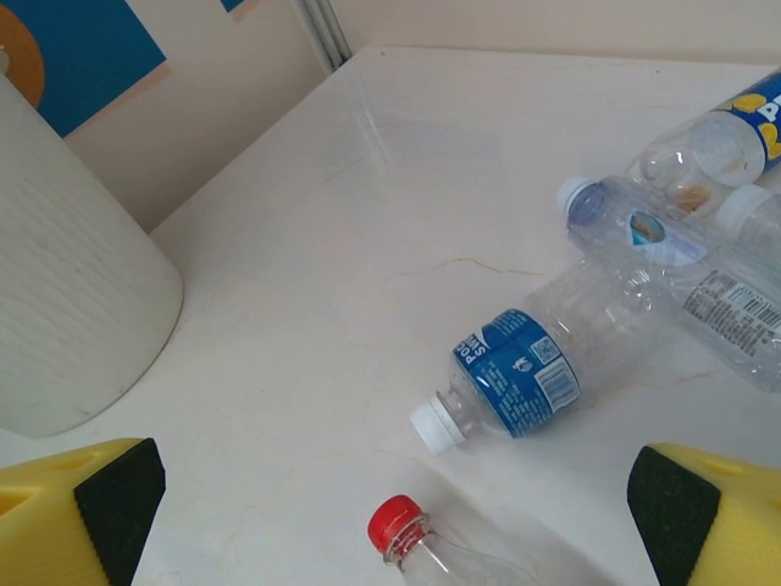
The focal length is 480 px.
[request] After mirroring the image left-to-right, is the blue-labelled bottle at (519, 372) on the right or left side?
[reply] left
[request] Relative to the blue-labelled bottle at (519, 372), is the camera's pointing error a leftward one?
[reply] yes
